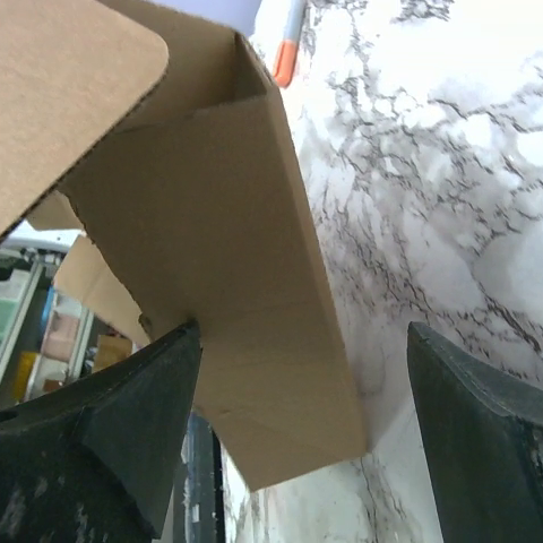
Compared with the fingertips, the orange marker sits off to the side by 0.031 meters to the left.
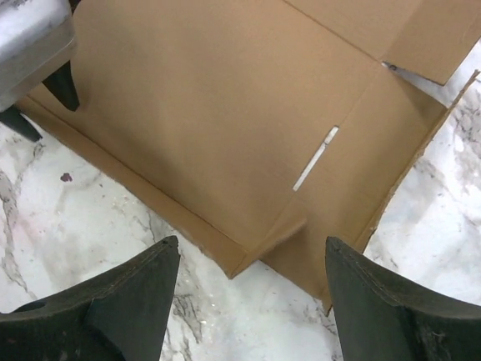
Compared with the fingertips, the cardboard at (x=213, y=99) sits off to the side by 0.033 meters to the left.
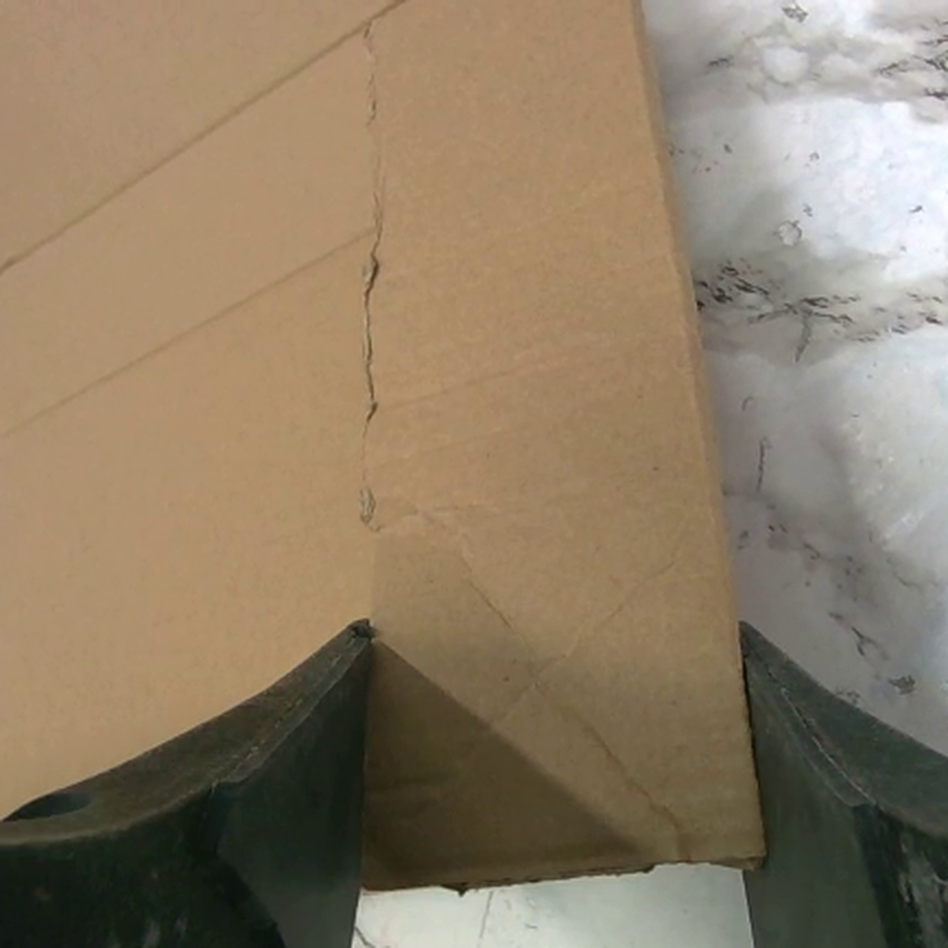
Compared with the fingertips, the cardboard at (x=320, y=344) sits off to the side by 0.075 meters to the left.
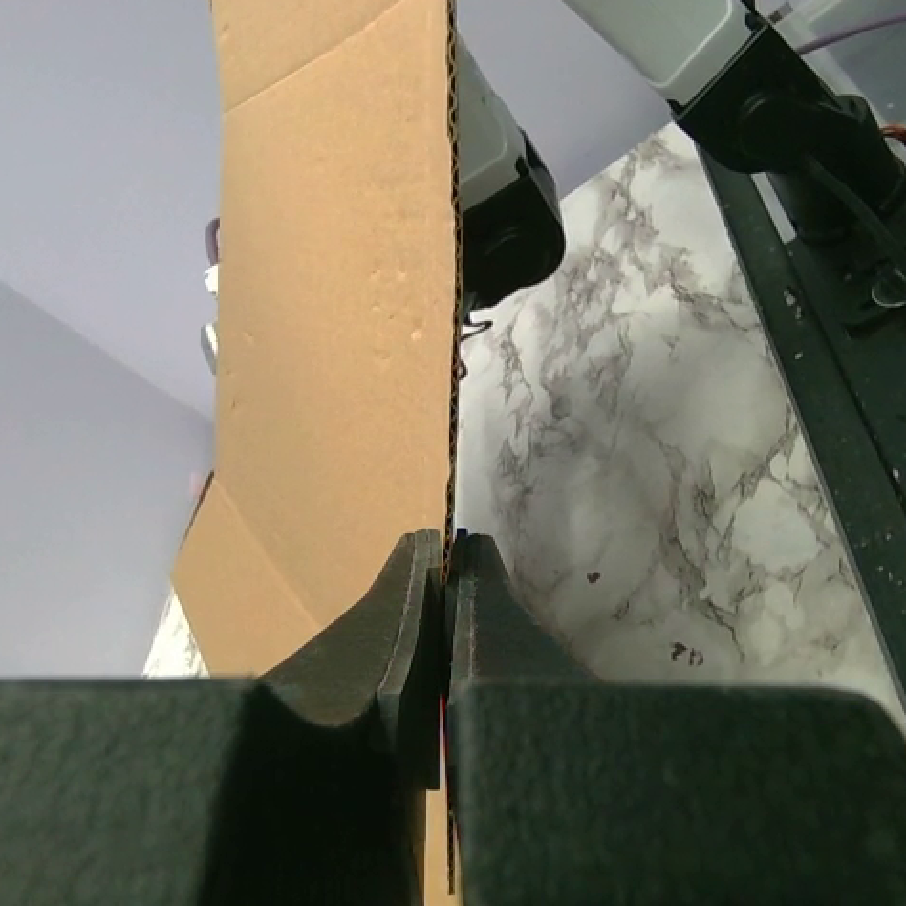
Compared with the fingertips, the cardboard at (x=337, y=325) sits off to the side by 0.036 meters to the left.
